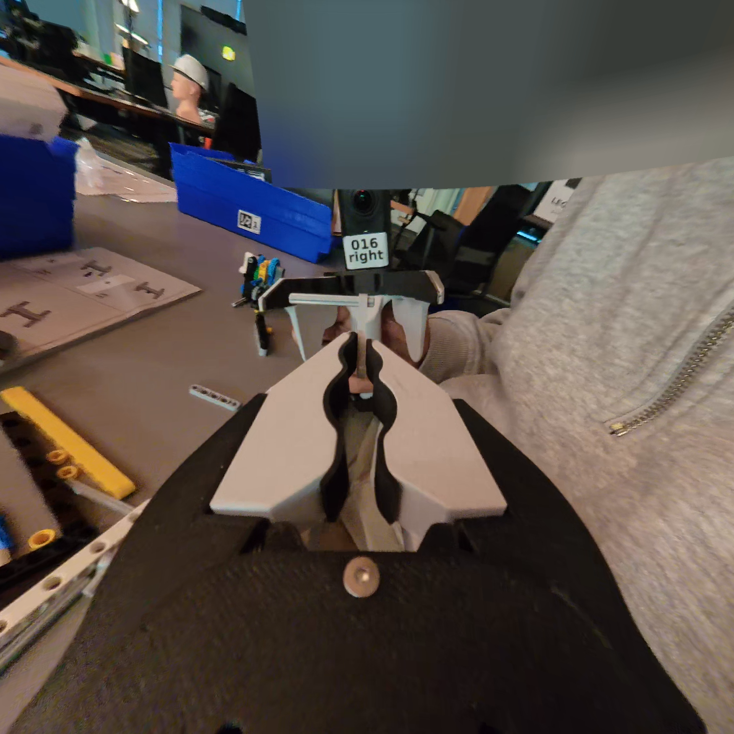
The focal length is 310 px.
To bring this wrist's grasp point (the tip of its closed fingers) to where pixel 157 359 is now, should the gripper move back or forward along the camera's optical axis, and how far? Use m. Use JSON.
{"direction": "forward", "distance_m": 0.094}

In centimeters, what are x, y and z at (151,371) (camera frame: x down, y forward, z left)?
(0.4, 23.5, 16.4)

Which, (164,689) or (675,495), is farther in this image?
(675,495)

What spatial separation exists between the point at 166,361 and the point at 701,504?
30.8 centimetres

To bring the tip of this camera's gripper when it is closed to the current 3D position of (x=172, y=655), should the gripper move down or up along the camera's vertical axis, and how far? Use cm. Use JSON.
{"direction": "down", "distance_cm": 5.4}

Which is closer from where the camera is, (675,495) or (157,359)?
(675,495)

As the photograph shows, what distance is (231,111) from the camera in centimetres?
197.3

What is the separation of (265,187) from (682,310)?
0.56m

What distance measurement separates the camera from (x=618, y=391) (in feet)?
0.49

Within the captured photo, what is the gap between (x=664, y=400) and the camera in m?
0.13

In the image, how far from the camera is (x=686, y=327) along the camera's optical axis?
0.13m

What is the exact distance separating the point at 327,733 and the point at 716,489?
0.13 meters

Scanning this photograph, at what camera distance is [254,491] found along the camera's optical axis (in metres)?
0.07

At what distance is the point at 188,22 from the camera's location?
4.63 meters

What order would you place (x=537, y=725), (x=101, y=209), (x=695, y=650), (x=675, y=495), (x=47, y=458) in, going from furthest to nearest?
(x=101, y=209) > (x=47, y=458) > (x=675, y=495) > (x=695, y=650) > (x=537, y=725)

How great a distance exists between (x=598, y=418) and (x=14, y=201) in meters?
0.47

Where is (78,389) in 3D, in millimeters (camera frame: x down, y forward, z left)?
(15, 201, 188)

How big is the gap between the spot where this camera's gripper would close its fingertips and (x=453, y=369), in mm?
171

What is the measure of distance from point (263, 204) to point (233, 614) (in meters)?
0.60

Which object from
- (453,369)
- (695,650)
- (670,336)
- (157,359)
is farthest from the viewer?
(453,369)

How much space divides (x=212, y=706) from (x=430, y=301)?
16.3cm

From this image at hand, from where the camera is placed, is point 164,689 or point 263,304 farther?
point 263,304

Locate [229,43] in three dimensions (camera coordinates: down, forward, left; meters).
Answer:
(-4.900, 4.657, 2.084)

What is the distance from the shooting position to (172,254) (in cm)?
41.1

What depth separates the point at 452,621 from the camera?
0.149 feet

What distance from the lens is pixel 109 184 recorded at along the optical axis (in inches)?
21.23

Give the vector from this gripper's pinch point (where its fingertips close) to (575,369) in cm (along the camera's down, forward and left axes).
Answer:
(1.6, 1.9, -11.7)
